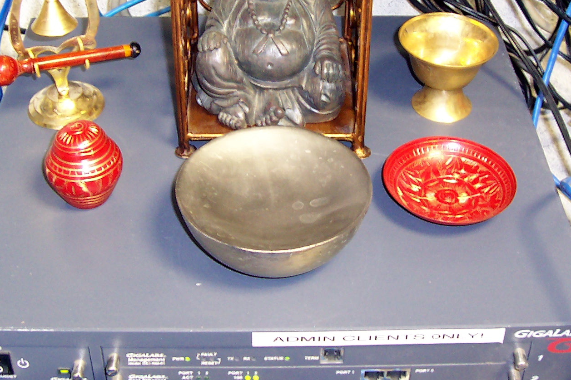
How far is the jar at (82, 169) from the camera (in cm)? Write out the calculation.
Edges: (82, 120), (82, 208)
Actual size ~ 6.1 cm
Size in pixels = 208 - 120 = 88 px
Focal length ~ 990 px
Distance = focal length * actual size / size in pixels = 990 * 6.1 / 88 = 68.6 cm
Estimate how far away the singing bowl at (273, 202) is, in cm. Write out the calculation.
Edges: (175, 200), (371, 200)
Actual size ~ 12.8 cm
Size in pixels = 371 - 175 = 196 px
Distance = focal length * actual size / size in pixels = 990 * 12.8 / 196 = 64.7 cm
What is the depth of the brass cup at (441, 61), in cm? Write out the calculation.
Edges: (448, 13), (448, 123)
Actual size ~ 8.5 cm
Size in pixels = 123 - 13 = 110 px
Distance = focal length * actual size / size in pixels = 990 * 8.5 / 110 = 76.5 cm
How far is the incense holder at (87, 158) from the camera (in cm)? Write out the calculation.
Edges: (82, 120), (82, 208)
Actual size ~ 6.1 cm
Size in pixels = 208 - 120 = 88 px
Distance = focal length * actual size / size in pixels = 990 * 6.1 / 88 = 68.6 cm
